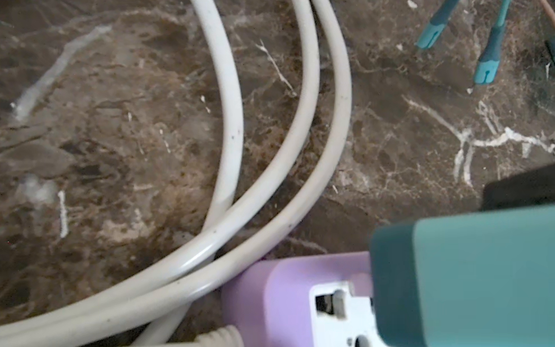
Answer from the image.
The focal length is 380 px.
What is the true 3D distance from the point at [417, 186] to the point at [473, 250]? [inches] About 4.5 in
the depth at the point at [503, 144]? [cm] About 22.5 cm
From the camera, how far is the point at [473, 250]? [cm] About 7.1 cm
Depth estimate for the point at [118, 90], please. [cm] About 12.2 cm
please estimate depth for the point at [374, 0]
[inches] About 7.7 in
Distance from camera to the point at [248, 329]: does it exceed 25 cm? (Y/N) N
